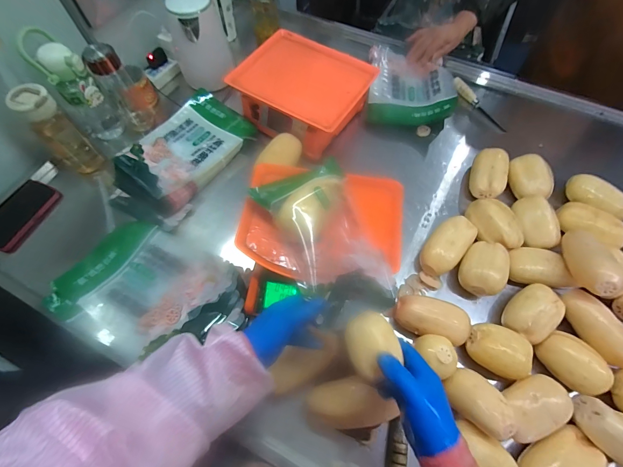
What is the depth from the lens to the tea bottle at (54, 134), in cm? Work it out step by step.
Edge pixels: (15, 86), (95, 172)
Physical size across the view ~ 26.0 cm
Size in the image = sqrt((95 - 15)**2 + (172 - 86)**2) = 117 px
Focal length ~ 310 px
Depth = focal length * physical size / size in the image = 310 * 26.0 / 117 = 68.9 cm
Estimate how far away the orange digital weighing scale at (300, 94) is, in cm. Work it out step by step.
Edge pixels: (243, 60), (351, 119)
Physical size across the view ~ 31.1 cm
Size in the image = sqrt((351 - 243)**2 + (119 - 60)**2) = 123 px
Depth = focal length * physical size / size in the image = 310 * 31.1 / 123 = 78.4 cm
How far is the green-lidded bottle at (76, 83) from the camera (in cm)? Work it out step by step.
Edge pixels: (24, 27), (120, 136)
Physical size across the view ~ 33.8 cm
Size in the image = sqrt((120 - 24)**2 + (136 - 27)**2) = 145 px
Depth = focal length * physical size / size in the image = 310 * 33.8 / 145 = 72.3 cm
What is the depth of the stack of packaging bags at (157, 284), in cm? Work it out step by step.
Edge pixels: (99, 242), (239, 328)
Physical size across the view ~ 32.2 cm
Size in the image = sqrt((239 - 99)**2 + (328 - 242)**2) = 164 px
Depth = focal length * physical size / size in the image = 310 * 32.2 / 164 = 60.9 cm
